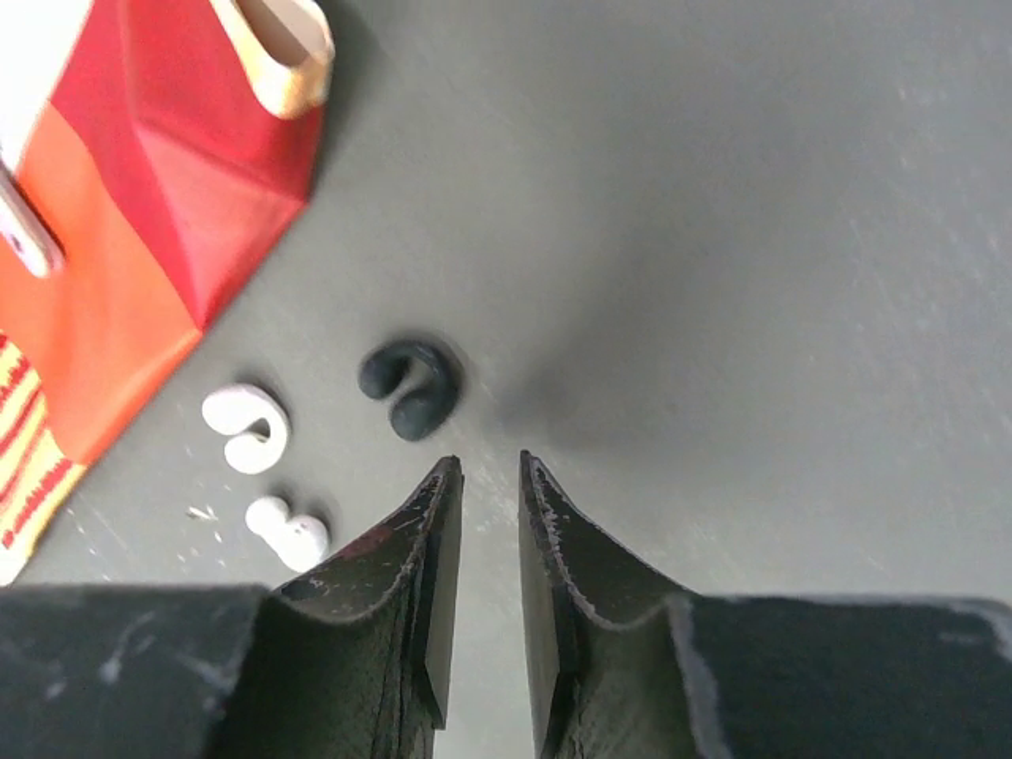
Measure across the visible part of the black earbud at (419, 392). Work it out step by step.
Real span ≈ 2.5 cm
Edges: (383, 346), (443, 421)
Apparent span = √((443 - 383)² + (421 - 346)²) = 96 px
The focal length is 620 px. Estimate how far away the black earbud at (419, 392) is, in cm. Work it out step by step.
Distance = focal length × real span / apparent span = 620 × 2.5 / 96 = 16.1 cm
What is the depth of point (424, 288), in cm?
15.7
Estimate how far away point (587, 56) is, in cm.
12.4
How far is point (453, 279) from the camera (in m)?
0.152
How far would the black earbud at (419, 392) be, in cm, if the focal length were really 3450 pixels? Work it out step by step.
Distance = focal length × real span / apparent span = 3450 × 2.5 / 96 = 89.8 cm
